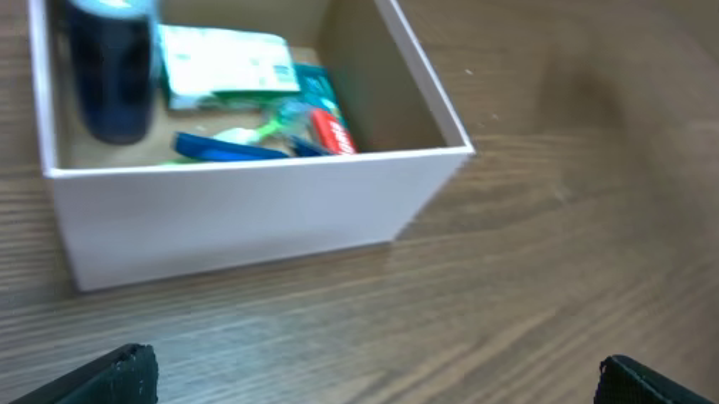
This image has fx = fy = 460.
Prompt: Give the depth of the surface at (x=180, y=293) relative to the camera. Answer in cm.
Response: Its depth is about 24.9 centimeters.

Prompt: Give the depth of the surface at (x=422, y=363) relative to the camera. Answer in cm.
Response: Its depth is about 27.9 centimeters.

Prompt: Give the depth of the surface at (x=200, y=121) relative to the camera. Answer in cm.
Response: Its depth is about 30.9 centimeters.

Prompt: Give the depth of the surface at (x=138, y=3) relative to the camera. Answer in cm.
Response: Its depth is about 21.5 centimeters.

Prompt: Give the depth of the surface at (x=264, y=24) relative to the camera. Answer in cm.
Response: Its depth is about 35.1 centimeters.

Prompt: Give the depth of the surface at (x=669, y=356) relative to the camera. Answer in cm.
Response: Its depth is about 36.0 centimeters.

